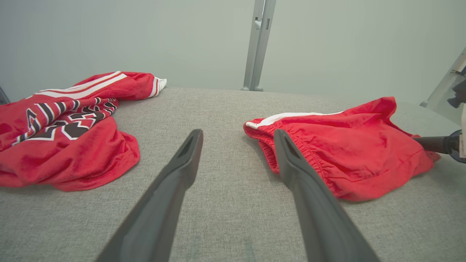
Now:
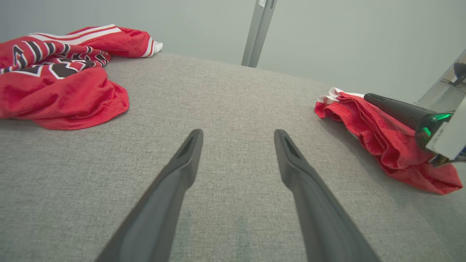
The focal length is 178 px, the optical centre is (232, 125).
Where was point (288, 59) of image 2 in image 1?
[288, 74]
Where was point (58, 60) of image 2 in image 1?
[69, 117]
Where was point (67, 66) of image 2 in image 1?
[79, 125]
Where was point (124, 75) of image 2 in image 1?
[132, 121]
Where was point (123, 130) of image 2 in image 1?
[136, 184]
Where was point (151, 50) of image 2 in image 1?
[157, 89]
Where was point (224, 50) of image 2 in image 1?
[225, 73]
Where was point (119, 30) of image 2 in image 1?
[124, 75]
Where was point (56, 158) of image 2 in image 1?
[75, 223]
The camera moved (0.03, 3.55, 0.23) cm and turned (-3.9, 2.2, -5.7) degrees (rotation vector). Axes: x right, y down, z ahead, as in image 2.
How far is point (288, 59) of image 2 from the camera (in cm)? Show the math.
Match in image 1: (288, 74)
Lens distortion: small
With the camera's turn undone = (288, 74) rotated by (3.9, -2.2, 5.7) degrees = (287, 67)
Shift in y = 67 - 59 = 8 px, too small to triangulate
Estimated depth ≈ 75.1 cm
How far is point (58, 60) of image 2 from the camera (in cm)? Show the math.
Match in image 1: (69, 117)
Lens distortion: too large to triangulate
Estimated depth ≈ 21.1 cm
